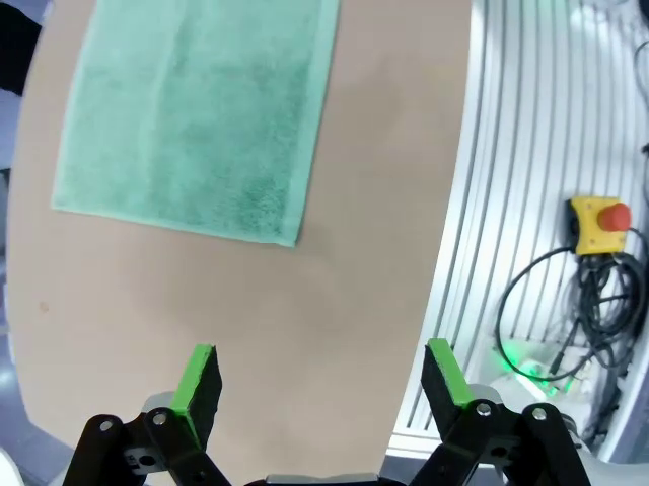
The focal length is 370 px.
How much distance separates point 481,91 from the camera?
450 mm

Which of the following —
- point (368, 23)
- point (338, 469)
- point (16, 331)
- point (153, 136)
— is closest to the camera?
point (368, 23)

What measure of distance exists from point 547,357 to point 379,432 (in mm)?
293

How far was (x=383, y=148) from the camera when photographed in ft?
1.129

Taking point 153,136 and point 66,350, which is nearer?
point 153,136

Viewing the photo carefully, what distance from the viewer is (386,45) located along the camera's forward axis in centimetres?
33.0

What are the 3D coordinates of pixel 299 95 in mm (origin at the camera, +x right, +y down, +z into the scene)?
(-23, -153, 345)

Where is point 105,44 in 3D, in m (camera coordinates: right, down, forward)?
(-0.275, -0.261, 0.357)

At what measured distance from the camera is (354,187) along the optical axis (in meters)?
0.352

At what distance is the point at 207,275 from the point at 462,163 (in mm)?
355

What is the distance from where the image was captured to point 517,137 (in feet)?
1.484

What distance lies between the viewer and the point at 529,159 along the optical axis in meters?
0.454

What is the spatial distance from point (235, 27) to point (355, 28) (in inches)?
5.07

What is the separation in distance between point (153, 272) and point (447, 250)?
0.375 metres

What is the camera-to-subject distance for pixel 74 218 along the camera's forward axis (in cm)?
38.9

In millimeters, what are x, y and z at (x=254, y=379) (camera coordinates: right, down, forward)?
(-77, 145, 389)

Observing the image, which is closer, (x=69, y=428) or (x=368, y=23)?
(x=368, y=23)

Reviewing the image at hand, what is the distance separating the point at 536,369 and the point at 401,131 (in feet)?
1.301

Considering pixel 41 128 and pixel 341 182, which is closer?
pixel 341 182

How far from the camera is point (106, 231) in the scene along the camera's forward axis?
0.386 metres

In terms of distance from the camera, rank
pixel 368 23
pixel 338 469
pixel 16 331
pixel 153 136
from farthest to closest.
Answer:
pixel 16 331 > pixel 338 469 > pixel 153 136 > pixel 368 23

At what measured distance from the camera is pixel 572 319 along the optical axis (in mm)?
475

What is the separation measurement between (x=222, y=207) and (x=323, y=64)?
179 millimetres
